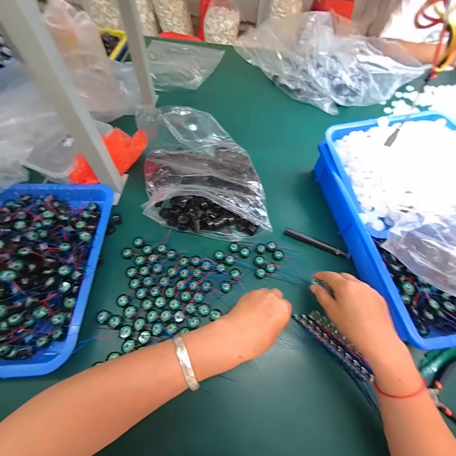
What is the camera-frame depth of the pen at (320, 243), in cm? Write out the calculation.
Edges: (284, 230), (349, 257)
Physical size across the view ≈ 14.3 cm
Size in the image = √((349 − 284)² + (257 − 230)²) = 70 px
Focal length ≈ 220 px
Distance from the camera = focal length × physical size / size in the image = 220 × 14.3 / 70 = 44.9 cm
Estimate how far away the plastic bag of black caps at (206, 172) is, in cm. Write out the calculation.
Edges: (142, 206), (266, 206)
Physical size across the view ≈ 26.0 cm
Size in the image = 266 − 142 = 124 px
Distance from the camera = focal length × physical size / size in the image = 220 × 26.0 / 124 = 46.1 cm
